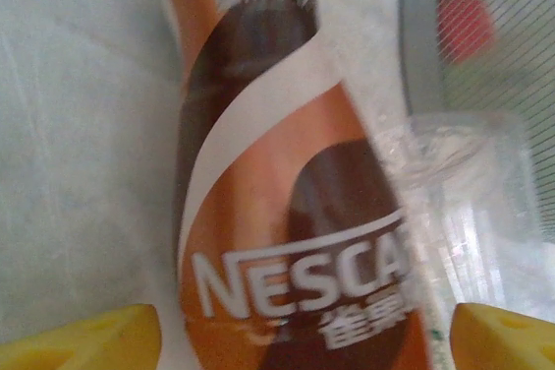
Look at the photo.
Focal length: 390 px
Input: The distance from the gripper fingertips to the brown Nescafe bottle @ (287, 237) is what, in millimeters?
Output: 35 millimeters
